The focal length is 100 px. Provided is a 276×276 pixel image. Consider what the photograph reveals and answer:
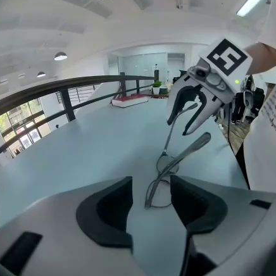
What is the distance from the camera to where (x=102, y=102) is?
1082 mm

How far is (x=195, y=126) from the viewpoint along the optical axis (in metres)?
0.163

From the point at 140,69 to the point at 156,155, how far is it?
18.897ft

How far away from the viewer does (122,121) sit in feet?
1.592

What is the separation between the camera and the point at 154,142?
322 mm

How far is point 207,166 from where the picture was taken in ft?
0.686

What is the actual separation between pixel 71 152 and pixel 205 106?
0.409 meters

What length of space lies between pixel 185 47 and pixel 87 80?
16.195ft

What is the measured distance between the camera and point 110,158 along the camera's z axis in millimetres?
275

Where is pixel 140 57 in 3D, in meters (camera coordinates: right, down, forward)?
(0.015, -4.344, 4.169)

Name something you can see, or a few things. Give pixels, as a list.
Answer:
- glasses [165,169]

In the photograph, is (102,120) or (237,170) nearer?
(237,170)

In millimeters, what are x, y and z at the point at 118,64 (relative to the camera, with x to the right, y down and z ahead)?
(-1166, -3944, 4346)

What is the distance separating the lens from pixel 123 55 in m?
4.303

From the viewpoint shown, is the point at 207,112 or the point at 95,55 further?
the point at 95,55

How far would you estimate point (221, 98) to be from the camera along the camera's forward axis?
0.123 m

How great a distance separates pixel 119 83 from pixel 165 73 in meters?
2.698
